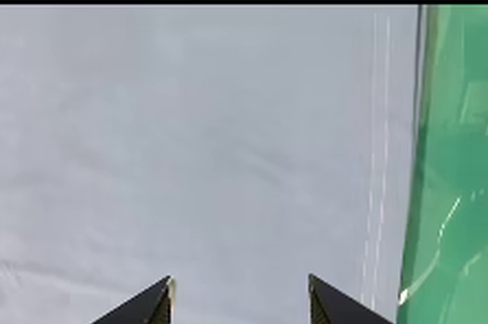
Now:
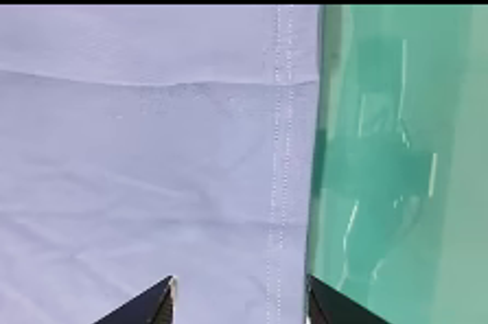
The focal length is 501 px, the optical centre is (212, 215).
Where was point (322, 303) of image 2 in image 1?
on the gripper
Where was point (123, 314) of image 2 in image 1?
on the gripper
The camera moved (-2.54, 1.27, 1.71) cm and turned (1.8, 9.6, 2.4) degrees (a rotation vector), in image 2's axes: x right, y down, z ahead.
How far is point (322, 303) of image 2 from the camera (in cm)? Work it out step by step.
Same point in image 1: it moves with the camera, so can't triangulate
Estimated depth ≈ 15.2 cm
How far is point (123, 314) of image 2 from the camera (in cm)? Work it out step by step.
Same point in image 1: it moves with the camera, so can't triangulate
Estimated depth ≈ 13.3 cm
